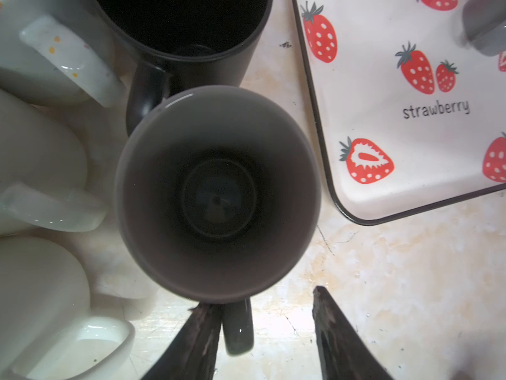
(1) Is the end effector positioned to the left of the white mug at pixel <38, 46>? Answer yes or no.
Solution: No
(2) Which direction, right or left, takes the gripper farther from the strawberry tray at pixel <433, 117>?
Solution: left
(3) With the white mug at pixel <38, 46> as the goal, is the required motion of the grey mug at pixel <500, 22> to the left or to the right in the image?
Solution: left
